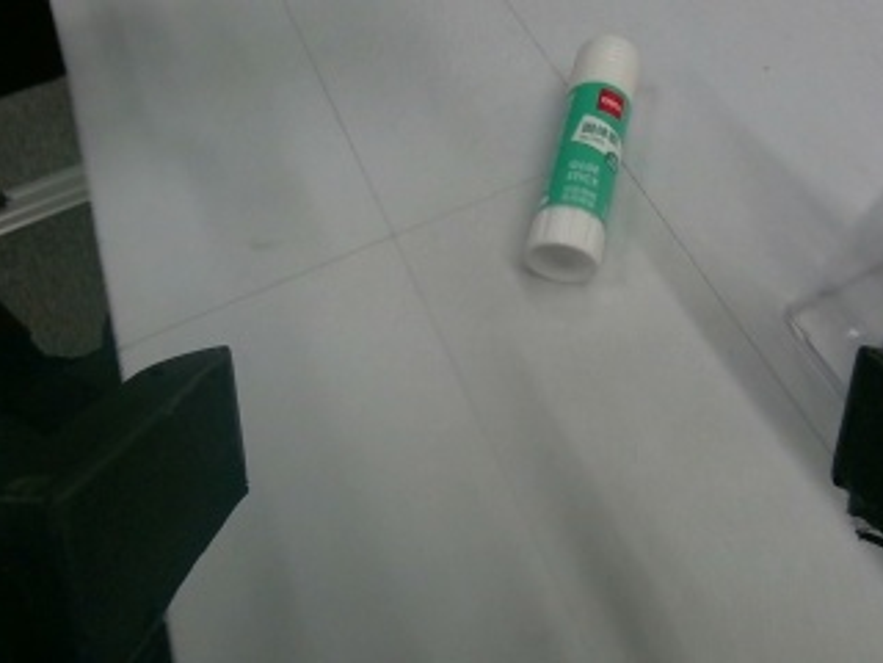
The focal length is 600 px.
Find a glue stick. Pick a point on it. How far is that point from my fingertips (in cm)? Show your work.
Where the fingertips would meet: pixel (529, 365), depth ≈ 11.2 cm
Glue stick: pixel (586, 156), depth ≈ 20.3 cm
Forward = object depth - fingertip depth = 20.3 - 11.2 = 9.1 cm
Right of the fingertips ≈ 2.7 cm
Down from the fingertips ≈ -6.6 cm
Distance = sqrt(forward^2 + right^2 + down^2) = sqrt(9.1^2 + 2.7^2 + (-6.6)^2) = 11.6 cm
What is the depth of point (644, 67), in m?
0.252
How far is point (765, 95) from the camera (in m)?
0.241
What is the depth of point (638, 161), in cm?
23.1
